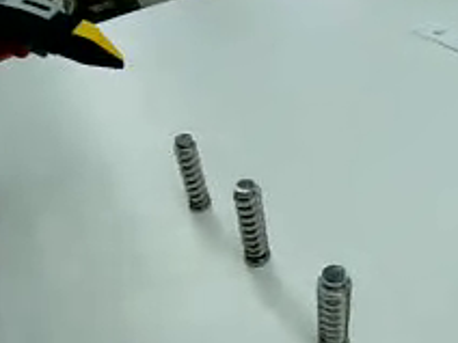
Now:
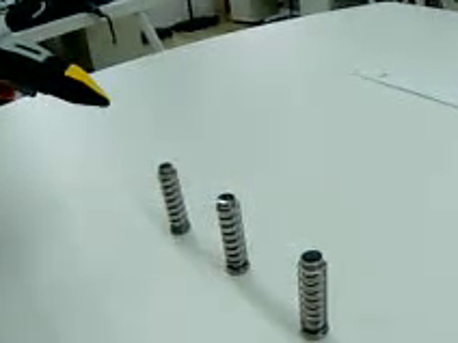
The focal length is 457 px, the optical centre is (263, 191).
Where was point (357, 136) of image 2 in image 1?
[404, 106]
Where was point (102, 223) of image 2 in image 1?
[119, 193]
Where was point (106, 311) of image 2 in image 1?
[113, 301]
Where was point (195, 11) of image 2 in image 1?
out of view
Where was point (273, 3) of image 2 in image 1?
out of view
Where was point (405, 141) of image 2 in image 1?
[456, 115]
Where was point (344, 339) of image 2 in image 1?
out of view
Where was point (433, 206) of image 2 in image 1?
out of view
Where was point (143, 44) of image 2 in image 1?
out of view
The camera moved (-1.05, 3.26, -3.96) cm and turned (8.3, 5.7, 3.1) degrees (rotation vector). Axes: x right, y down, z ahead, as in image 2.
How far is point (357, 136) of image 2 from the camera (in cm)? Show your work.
Match in image 1: (404, 106)
Lens distortion: too large to triangulate
Depth ≈ 48.3 cm
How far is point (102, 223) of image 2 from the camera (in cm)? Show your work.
Match in image 1: (119, 193)
Lens distortion: too large to triangulate
Depth ≈ 38.8 cm
